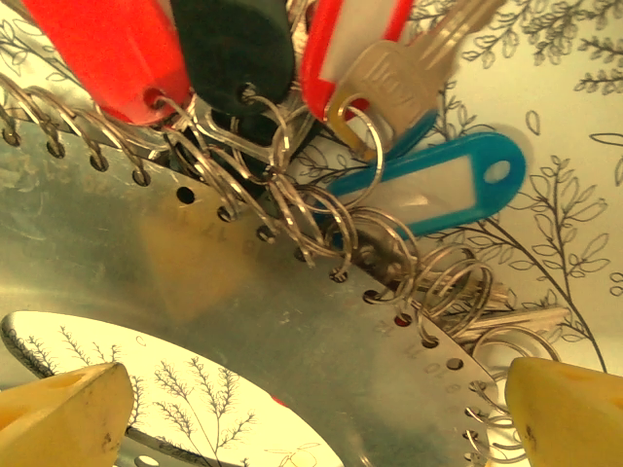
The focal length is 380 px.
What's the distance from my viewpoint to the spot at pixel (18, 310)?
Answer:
roughly 4.3 inches
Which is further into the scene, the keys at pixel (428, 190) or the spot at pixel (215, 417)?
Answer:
the spot at pixel (215, 417)
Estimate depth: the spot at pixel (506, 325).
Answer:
roughly 4.1 inches
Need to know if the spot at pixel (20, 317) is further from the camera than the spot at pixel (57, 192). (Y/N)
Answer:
Y
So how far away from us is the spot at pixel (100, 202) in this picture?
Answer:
roughly 3.5 inches
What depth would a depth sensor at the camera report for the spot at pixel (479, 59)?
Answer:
roughly 3.1 inches
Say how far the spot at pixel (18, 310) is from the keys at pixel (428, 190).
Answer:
roughly 4.7 inches
